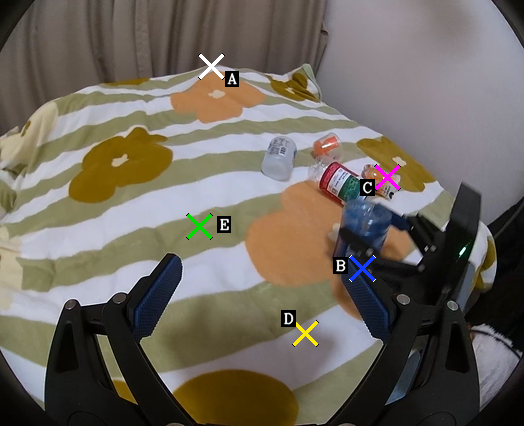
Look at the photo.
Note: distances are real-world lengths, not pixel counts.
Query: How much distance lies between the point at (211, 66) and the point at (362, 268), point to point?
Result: 920mm
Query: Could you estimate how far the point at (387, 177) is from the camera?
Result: 382mm
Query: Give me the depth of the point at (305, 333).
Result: 200mm
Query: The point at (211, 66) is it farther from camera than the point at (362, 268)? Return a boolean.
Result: True
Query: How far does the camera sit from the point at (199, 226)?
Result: 304mm
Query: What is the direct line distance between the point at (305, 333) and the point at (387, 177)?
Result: 356mm
